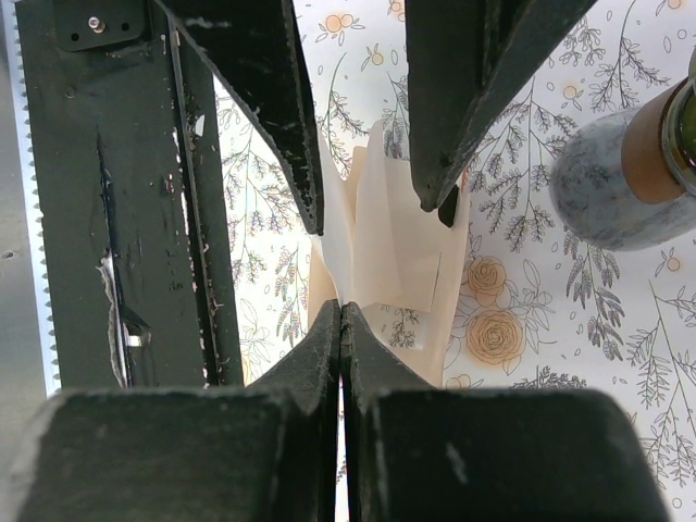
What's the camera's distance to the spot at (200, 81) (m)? 0.320 metres
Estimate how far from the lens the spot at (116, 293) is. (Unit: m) 0.313 metres
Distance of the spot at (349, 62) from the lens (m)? 0.307 metres
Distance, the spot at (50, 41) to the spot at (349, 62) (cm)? 23.1 centimetres
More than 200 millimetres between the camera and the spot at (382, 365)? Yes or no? no
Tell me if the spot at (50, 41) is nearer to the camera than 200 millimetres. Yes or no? no
